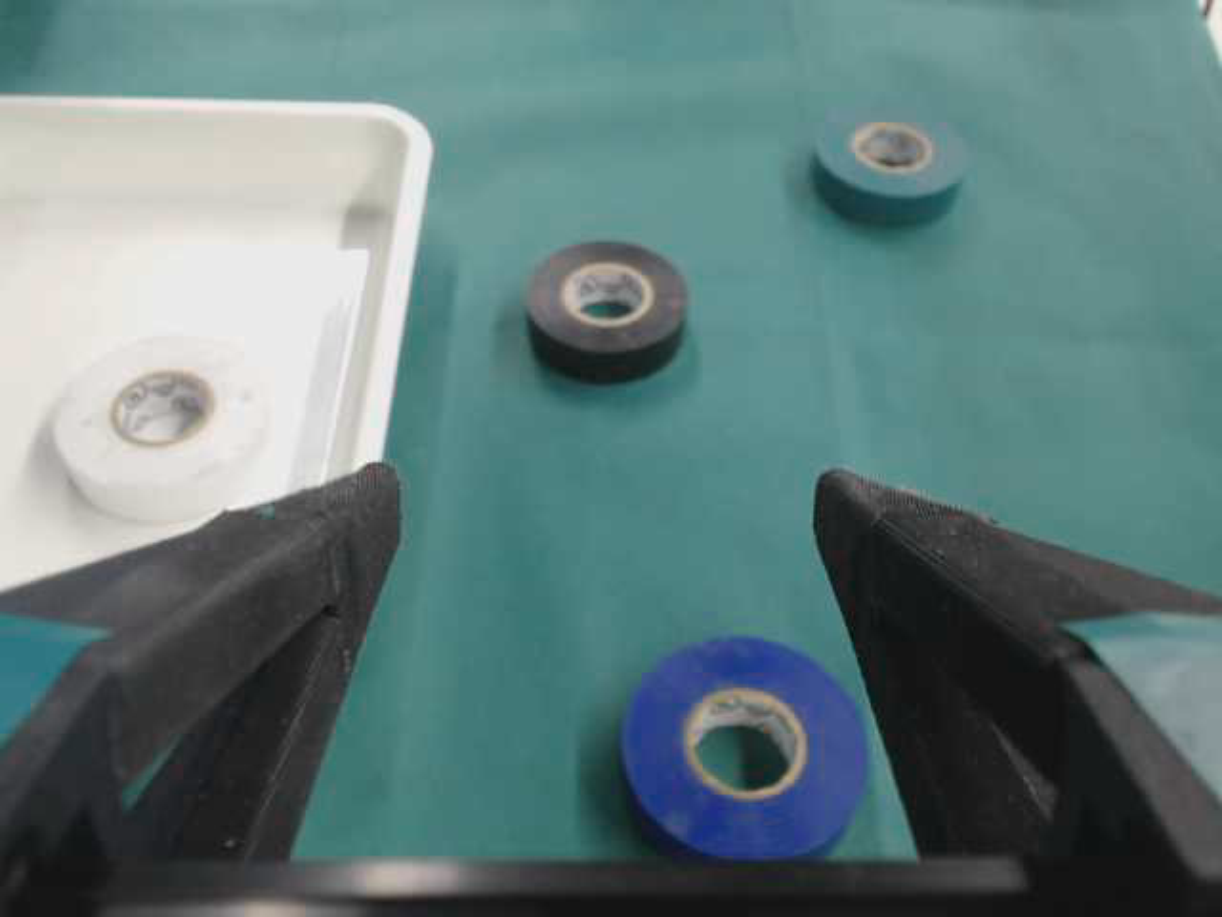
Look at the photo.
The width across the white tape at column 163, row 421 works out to 7.5 centimeters.
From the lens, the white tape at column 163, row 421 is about 45.2 centimeters away.
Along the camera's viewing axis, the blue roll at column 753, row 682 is 38.3 centimeters out.
